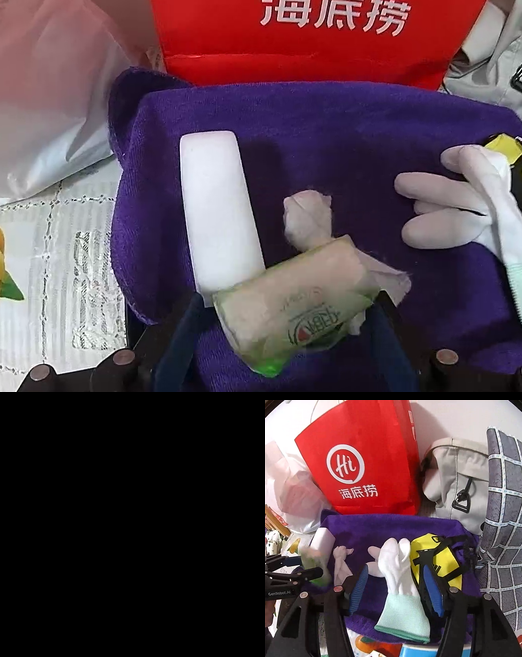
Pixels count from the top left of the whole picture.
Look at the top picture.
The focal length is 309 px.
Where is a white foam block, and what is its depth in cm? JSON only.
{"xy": [218, 209], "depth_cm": 13.3}
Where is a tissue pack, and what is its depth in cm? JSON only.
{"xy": [295, 310], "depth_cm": 9.7}
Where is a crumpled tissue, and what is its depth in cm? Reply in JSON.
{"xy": [308, 215], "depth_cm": 17.0}
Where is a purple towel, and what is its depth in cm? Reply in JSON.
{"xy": [341, 129], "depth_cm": 22.0}
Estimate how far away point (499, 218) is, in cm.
16.0
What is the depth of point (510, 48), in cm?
19.6
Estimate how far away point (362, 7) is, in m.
0.156
